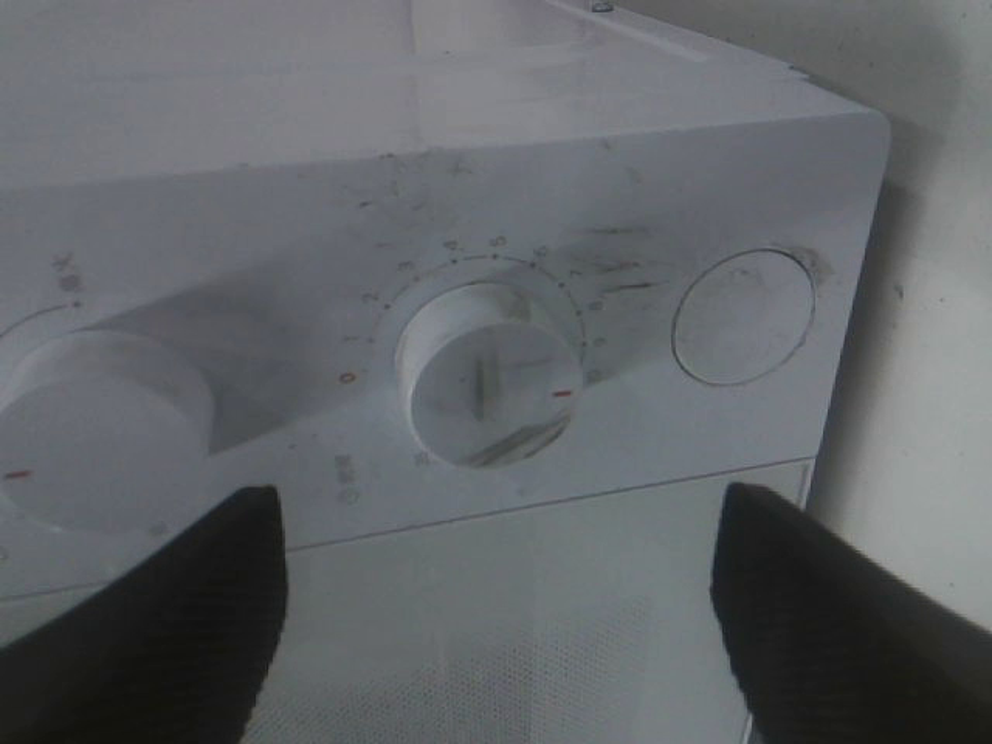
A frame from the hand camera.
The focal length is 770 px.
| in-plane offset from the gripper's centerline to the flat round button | right by 0.059 metres and up by 0.013 metres |
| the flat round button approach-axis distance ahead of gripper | 0.068 metres |
